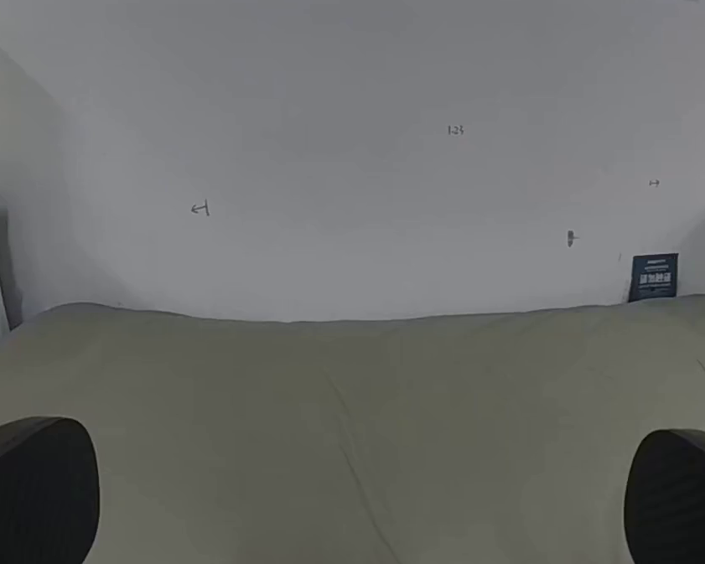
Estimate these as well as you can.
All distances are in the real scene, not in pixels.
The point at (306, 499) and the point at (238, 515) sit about 0.090 metres from each other.
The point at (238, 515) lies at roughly 0.553 metres from the camera.
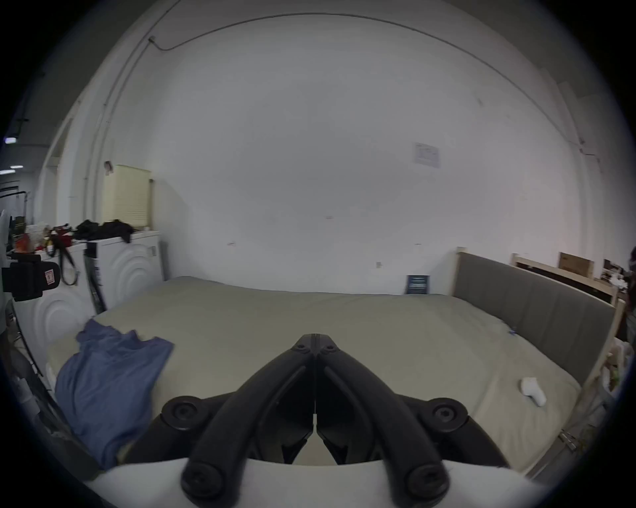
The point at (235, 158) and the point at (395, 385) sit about 1.437 metres from each other.
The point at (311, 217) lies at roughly 1.139 metres from the camera.
